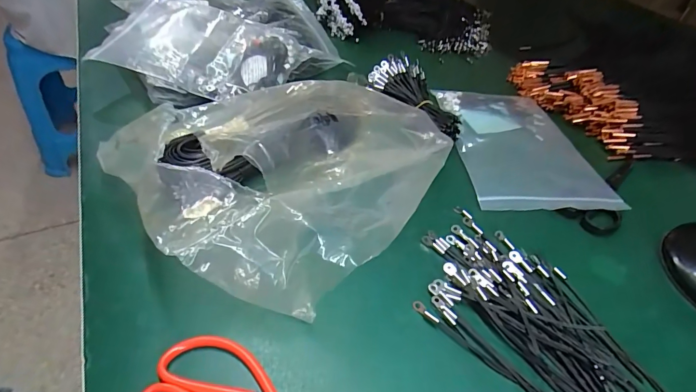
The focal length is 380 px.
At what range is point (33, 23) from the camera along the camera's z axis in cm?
101.9

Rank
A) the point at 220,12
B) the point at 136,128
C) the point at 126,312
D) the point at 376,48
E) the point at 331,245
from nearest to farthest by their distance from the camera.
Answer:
1. the point at 331,245
2. the point at 126,312
3. the point at 136,128
4. the point at 220,12
5. the point at 376,48

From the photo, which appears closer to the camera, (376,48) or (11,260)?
(376,48)

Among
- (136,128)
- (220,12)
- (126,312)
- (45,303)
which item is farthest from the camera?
(45,303)

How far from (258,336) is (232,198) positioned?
10.1cm

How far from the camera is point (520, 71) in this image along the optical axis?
1.890ft

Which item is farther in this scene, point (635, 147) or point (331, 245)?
point (635, 147)

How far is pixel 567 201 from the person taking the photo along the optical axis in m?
0.393

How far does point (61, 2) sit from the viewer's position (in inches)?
38.21

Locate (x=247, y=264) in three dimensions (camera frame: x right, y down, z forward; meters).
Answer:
(-0.073, 0.050, 0.279)

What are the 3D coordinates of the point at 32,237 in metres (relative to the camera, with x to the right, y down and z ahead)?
(-0.955, 0.126, 1.152)

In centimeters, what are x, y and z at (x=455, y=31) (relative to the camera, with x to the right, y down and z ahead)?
(20.1, -30.8, 71.3)

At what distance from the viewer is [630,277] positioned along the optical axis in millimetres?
347

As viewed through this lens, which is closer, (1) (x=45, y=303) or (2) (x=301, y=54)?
(2) (x=301, y=54)

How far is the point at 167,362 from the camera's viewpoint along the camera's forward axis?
25.1cm

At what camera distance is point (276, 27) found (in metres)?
0.557

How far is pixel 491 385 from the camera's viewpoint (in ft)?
0.873

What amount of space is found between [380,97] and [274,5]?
0.995 ft

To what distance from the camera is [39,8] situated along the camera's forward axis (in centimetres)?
98.7

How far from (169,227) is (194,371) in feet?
0.320

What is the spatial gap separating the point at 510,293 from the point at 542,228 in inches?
3.83

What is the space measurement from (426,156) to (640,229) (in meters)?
0.227

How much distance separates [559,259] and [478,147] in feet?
0.520
